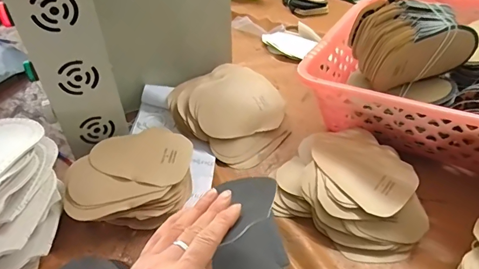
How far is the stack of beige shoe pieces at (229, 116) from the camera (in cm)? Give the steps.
Edge pixels: (187, 80), (265, 159)
True size ≈ 17.4 cm
Size in the image = √((265 − 187)² + (159 − 80)²) = 111 px
Focal length ≈ 380 px
Depth = focal length × true size ÷ size in the image = 380 × 17.4 ÷ 111 = 59.6 cm
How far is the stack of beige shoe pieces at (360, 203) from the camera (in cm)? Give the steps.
Edge pixels: (273, 212), (426, 212)
True size ≈ 20.4 cm
Size in the image = 426 − 273 = 153 px
Depth = focal length × true size ÷ size in the image = 380 × 20.4 ÷ 153 = 50.7 cm
